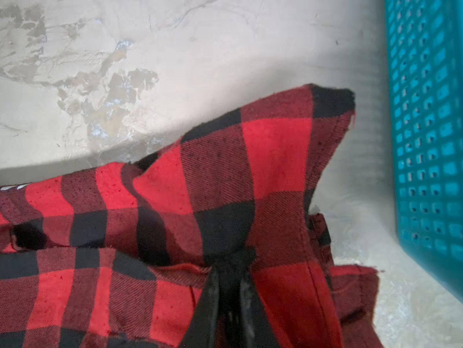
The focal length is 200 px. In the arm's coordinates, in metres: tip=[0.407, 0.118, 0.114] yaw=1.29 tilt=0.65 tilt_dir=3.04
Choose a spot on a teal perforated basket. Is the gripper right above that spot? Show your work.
Teal perforated basket: at (448, 38)
Spot straight below the gripper: (226, 283)
Offset right in the image: about 0.127 m
Offset up in the image: about 0.122 m
Image right, in the arm's axes = (cos(yaw), sin(yaw)) = (cos(1.29), sin(1.29)) = (0.277, 0.961)
Image up, in the arm's axes = (-sin(yaw), cos(yaw)) = (-0.961, 0.277)
Move = offset right * image right + offset up * image up = 0.127 * (0.277, 0.961) + 0.122 * (-0.961, 0.277) = (-0.082, 0.156) m
Goal = tip + move = (0.407, 0.118) + (-0.082, 0.156) = (0.325, 0.274) m
Length of the move = sqrt((-0.082)^2 + 0.156^2) = 0.176 m
Lined up (within 0.02 m)? 0.176 >= 0.02, so no
